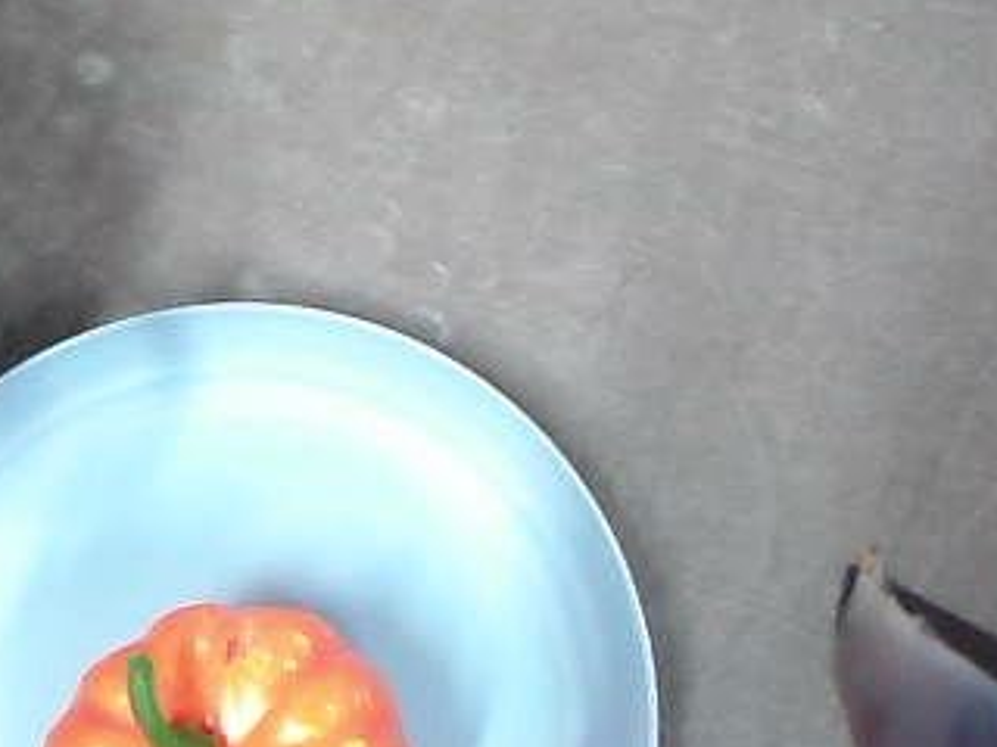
tool tip to the plate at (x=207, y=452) along axis	218 mm.
the plate lateral position vs fingertips	Left: 38 mm.
